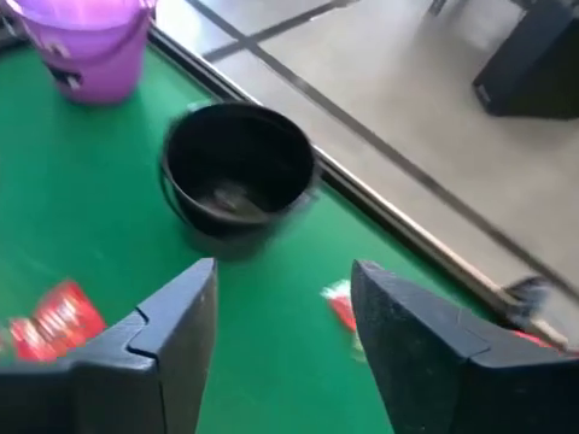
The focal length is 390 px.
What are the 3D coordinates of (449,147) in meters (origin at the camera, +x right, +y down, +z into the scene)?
(0.761, -0.333, 1.945)

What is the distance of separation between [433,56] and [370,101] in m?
0.676

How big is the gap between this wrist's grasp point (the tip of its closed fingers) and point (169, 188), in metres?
0.258

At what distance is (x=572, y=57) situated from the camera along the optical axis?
1.887m

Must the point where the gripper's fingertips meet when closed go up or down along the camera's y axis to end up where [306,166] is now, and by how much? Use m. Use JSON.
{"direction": "up", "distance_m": 0.067}

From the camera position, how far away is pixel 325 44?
2186 mm

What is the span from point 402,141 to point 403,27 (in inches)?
40.18

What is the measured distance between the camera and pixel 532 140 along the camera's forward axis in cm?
214.1

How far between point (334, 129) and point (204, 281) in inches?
70.64

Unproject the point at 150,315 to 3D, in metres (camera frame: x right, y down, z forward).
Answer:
(-0.026, 0.018, 0.071)

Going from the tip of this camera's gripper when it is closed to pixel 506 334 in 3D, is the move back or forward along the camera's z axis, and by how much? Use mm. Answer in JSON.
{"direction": "back", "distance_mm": 40}

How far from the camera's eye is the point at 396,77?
215.7 centimetres

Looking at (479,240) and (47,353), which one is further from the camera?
(479,240)

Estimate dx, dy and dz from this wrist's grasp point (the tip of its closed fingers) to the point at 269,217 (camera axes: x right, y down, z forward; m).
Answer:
(-0.019, -0.017, 0.222)

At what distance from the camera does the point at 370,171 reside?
5.666ft

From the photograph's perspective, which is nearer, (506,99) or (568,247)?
(568,247)

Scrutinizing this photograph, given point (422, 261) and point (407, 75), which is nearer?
point (422, 261)

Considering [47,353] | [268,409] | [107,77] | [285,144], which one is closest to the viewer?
[47,353]

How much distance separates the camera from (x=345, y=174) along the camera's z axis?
20.61 inches

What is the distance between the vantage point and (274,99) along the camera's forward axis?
182.7 centimetres

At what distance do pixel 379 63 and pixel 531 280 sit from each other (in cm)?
195.3

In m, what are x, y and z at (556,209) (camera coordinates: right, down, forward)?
(1.221, -0.036, 1.894)

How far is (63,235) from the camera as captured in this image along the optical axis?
39.4cm

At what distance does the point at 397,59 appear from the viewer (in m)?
2.262

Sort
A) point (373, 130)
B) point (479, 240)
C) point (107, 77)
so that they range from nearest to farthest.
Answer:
1. point (107, 77)
2. point (479, 240)
3. point (373, 130)

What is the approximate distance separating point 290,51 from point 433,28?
1.065m

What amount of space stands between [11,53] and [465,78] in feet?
7.648
